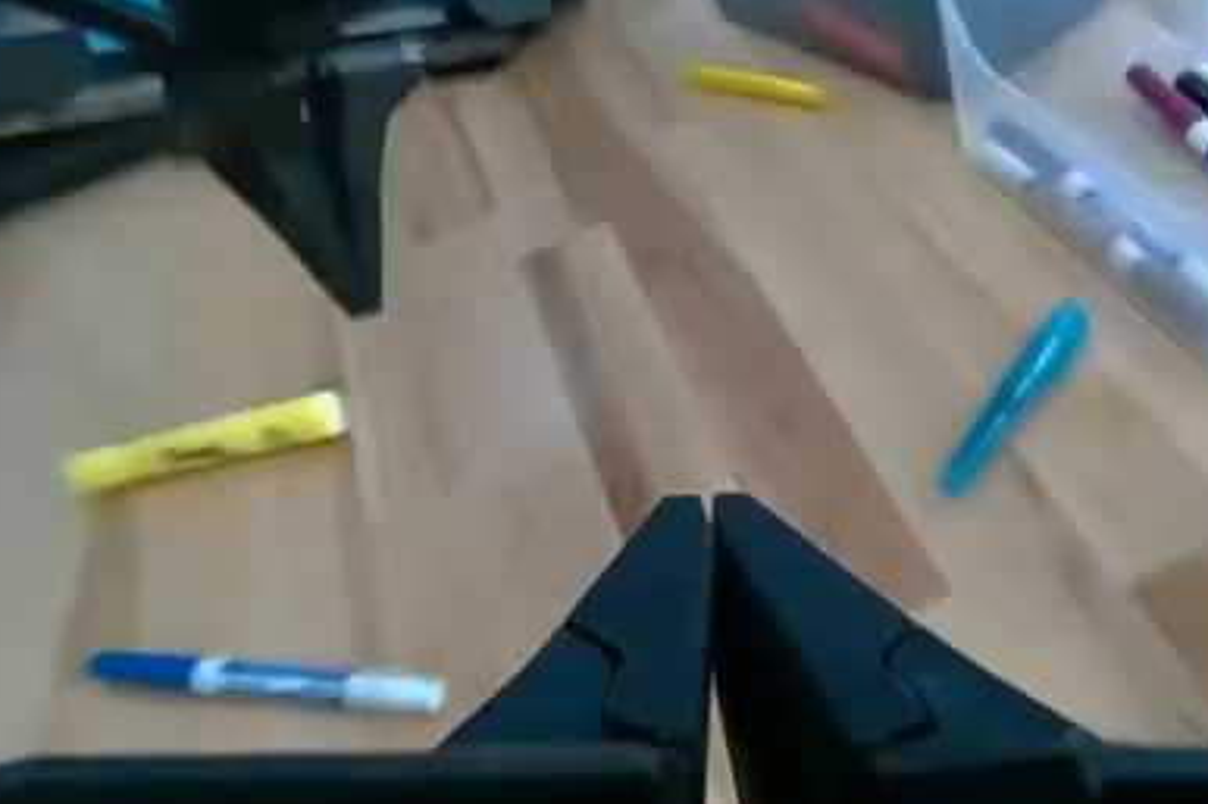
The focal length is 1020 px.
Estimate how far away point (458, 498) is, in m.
0.377
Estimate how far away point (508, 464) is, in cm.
38.1
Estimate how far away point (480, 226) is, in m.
0.487
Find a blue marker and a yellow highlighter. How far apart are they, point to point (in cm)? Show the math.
Blue marker: at (1043, 364), depth: about 34.1 cm
Yellow highlighter: at (292, 423), depth: about 40.6 cm
Offset in the image plane: about 27.4 cm
Depth offset = 40.6 - 34.1 = 6.5 cm
Distance = sqrt(offset in the image plane^2 + depth offset^2) = sqrt(27.4^2 + 6.5^2) = 28.2 cm
